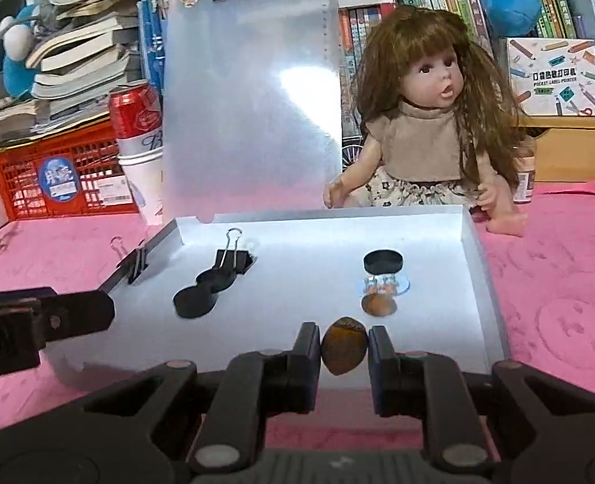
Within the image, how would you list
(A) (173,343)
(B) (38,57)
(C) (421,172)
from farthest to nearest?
(B) (38,57), (C) (421,172), (A) (173,343)

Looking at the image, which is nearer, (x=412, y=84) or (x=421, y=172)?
(x=412, y=84)

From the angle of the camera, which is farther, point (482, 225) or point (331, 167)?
point (331, 167)

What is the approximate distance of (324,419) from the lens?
212 mm

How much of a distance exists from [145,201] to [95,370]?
12.72 inches

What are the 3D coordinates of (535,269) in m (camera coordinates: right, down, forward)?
(0.199, 0.024, 0.316)

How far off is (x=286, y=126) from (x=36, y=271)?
14.27 inches

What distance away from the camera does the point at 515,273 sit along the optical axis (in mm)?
318

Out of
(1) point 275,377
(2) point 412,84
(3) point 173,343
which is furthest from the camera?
(2) point 412,84

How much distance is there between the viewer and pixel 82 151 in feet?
1.95

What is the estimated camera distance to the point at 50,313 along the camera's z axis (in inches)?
5.63

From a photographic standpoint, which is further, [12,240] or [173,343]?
[12,240]

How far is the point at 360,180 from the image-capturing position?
1.500ft

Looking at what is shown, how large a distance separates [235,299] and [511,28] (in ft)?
1.39

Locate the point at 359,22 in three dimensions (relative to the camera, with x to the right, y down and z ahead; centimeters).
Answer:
(7.0, -26.7, 46.5)

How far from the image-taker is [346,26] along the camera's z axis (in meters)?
0.47

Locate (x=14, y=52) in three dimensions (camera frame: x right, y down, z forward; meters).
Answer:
(-0.493, -0.312, 0.552)

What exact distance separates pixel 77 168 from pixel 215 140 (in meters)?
0.28

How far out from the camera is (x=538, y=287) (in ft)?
0.97

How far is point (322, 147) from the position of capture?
18.56 inches

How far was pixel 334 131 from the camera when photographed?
1.531 feet

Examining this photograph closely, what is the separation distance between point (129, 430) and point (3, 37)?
2.564 feet

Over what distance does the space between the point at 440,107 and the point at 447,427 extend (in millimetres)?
386
